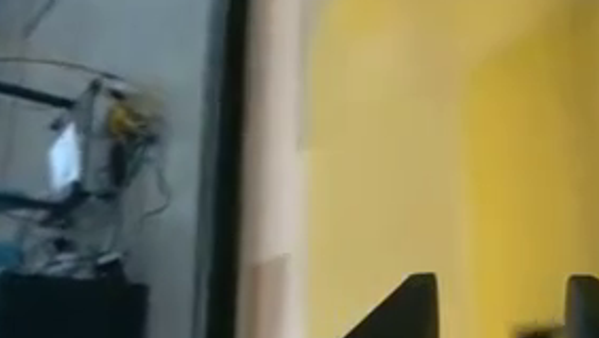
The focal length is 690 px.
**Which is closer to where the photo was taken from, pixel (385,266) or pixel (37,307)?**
pixel (385,266)

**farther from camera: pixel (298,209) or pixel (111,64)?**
pixel (111,64)

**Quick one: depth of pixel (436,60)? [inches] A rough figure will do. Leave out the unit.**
11

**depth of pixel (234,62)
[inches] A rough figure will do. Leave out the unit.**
17

